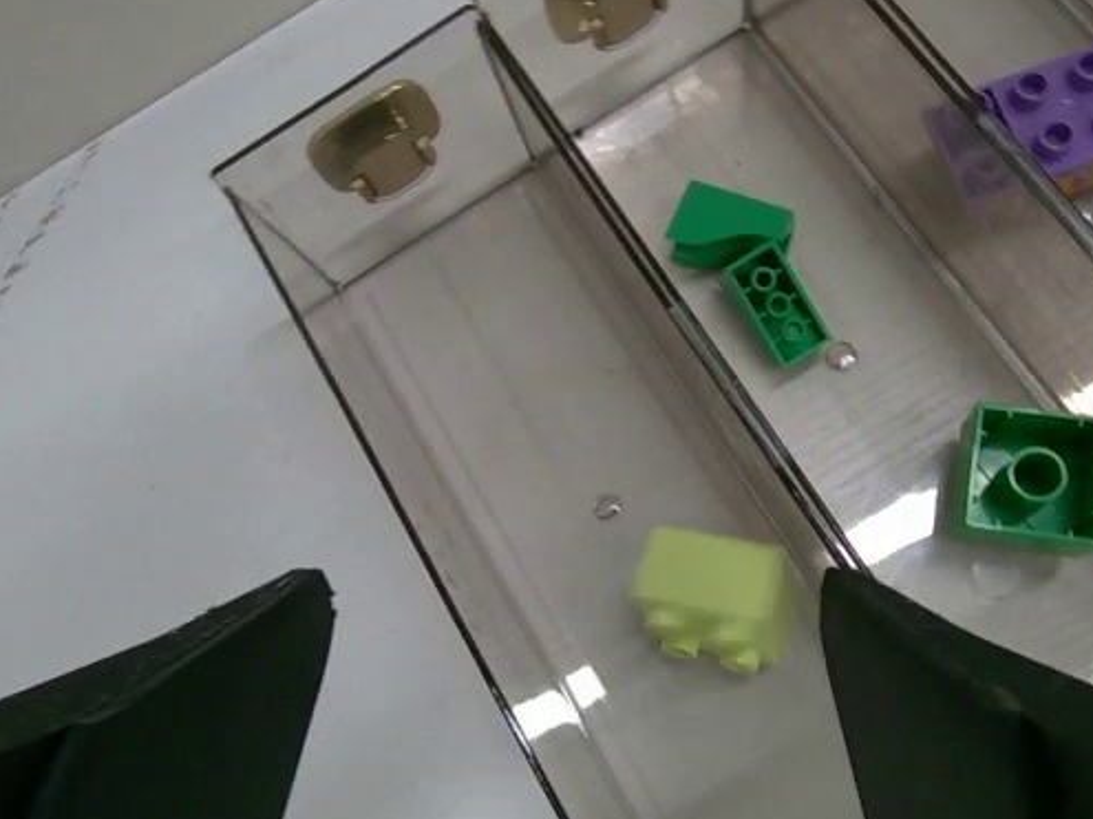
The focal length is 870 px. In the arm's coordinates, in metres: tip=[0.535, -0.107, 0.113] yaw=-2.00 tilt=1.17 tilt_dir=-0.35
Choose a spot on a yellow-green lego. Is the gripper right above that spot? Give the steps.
Yellow-green lego: at (712, 592)
Where the gripper would land: (642, 640)
Gap right in the picture ≈ 0.020 m
Gap up in the picture ≈ 0.008 m
Picture right, in the arm's axes = (cos(yaw), sin(yaw)) = (cos(-2.00), sin(-2.00)) = (-0.416, -0.909)
Picture up, in the arm's axes = (-sin(yaw), cos(yaw)) = (0.909, -0.416)
Move = gap right · picture right + gap up · picture up = 0.020 · (-0.416, -0.909) + 0.008 · (0.909, -0.416) = (-0.001, -0.022) m
Target = tip + move = (0.535, -0.107) + (-0.001, -0.022) = (0.534, -0.129) m
Distance to move = √((-0.001)² + (-0.022)²) = 0.022 m
Lined up (within 0.02 m)? 0.022 ≥ 0.02, so no
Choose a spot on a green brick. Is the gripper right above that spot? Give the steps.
Green brick: at (1034, 469)
Where the gripper would land: (642, 640)
Gap right in the picture ≈ 0.100 m
Gap up in the picture ≈ 0.038 m
Picture right, in the arm's axes = (cos(yaw), sin(yaw)) = (cos(-2.00), sin(-2.00)) = (-0.416, -0.909)
Picture up, in the arm's axes = (-sin(yaw), cos(yaw)) = (0.909, -0.416)
Move = gap right · picture right + gap up · picture up = 0.100 · (-0.416, -0.909) + 0.038 · (0.909, -0.416) = (-0.007, -0.107) m
Target = tip + move = (0.535, -0.107) + (-0.007, -0.107) = (0.528, -0.214) m
Distance to move = √((-0.007)² + (-0.107)²) = 0.107 m
Lined up (within 0.02 m)? 0.107 ≥ 0.02, so no
